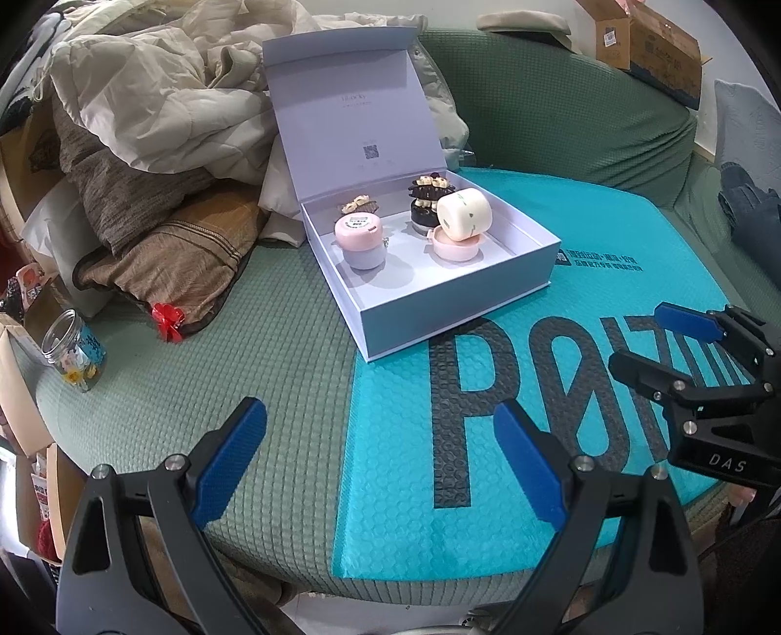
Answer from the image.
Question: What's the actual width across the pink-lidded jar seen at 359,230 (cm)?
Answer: around 4.7 cm

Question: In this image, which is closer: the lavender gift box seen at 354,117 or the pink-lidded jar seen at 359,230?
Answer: the pink-lidded jar

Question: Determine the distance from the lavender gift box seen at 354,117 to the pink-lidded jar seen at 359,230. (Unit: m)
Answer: around 0.195 m

